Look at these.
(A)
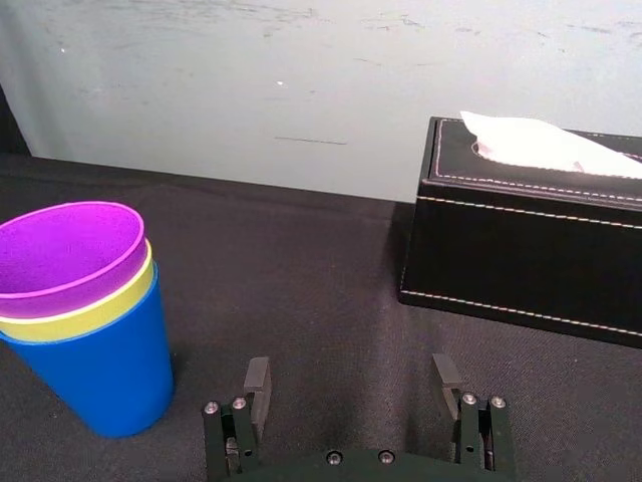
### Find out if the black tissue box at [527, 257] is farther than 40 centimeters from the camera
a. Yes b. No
b. No

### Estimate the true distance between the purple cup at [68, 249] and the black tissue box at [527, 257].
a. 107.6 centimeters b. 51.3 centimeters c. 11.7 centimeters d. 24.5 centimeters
d. 24.5 centimeters

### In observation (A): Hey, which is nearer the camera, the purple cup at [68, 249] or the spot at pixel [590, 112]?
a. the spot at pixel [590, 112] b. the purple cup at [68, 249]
b. the purple cup at [68, 249]

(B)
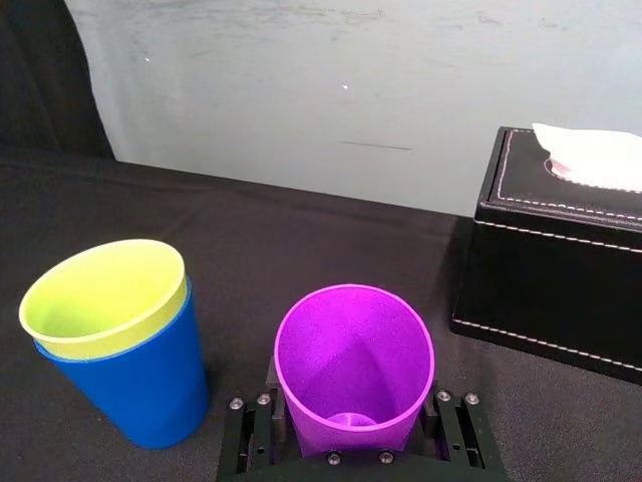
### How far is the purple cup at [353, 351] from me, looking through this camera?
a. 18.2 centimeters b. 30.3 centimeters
a. 18.2 centimeters

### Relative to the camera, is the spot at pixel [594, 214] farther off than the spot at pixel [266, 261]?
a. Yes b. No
b. No

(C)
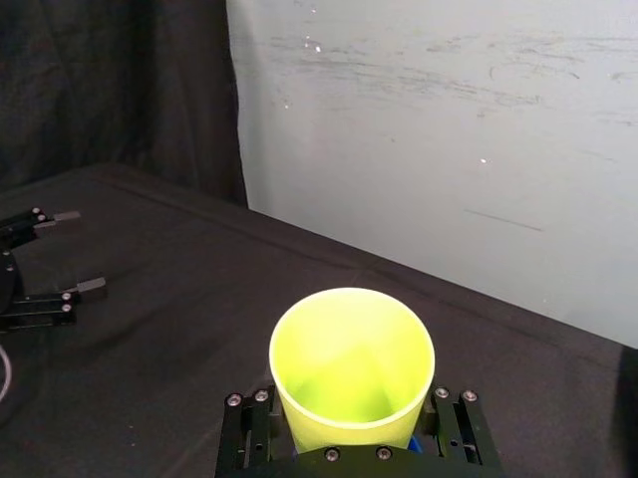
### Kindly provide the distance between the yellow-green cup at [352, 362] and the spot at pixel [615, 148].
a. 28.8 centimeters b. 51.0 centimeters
b. 51.0 centimeters

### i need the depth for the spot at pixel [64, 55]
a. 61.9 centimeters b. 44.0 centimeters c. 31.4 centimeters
a. 61.9 centimeters

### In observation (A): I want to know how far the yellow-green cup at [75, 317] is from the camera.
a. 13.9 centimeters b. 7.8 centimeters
a. 13.9 centimeters

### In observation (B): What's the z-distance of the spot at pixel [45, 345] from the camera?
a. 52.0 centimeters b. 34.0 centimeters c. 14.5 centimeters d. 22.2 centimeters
c. 14.5 centimeters

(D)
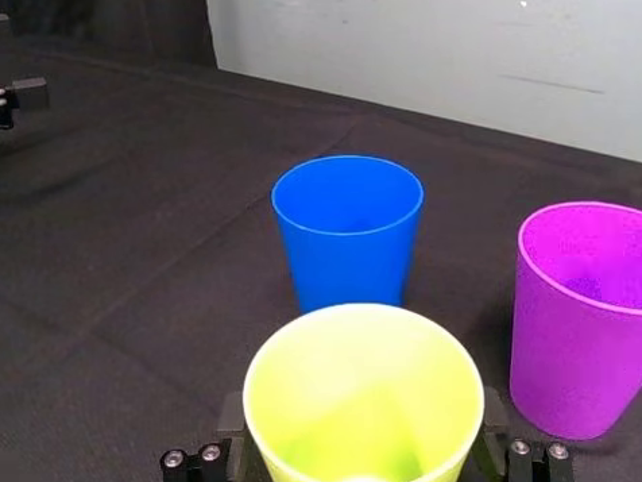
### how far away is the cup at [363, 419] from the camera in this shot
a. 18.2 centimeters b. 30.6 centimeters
a. 18.2 centimeters

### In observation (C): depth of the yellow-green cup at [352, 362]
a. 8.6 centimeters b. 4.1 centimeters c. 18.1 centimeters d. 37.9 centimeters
c. 18.1 centimeters

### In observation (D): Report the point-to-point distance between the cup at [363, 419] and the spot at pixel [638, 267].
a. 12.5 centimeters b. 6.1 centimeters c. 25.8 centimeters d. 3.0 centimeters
a. 12.5 centimeters

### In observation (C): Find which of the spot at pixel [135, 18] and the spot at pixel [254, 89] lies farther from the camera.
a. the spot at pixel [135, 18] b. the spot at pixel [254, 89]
b. the spot at pixel [254, 89]

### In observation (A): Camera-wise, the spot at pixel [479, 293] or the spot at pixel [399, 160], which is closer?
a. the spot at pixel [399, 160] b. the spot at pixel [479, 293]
b. the spot at pixel [479, 293]

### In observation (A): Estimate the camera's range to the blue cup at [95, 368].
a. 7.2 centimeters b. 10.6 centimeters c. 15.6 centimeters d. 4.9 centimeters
c. 15.6 centimeters

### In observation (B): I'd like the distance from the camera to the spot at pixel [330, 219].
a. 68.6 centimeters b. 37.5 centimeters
b. 37.5 centimeters

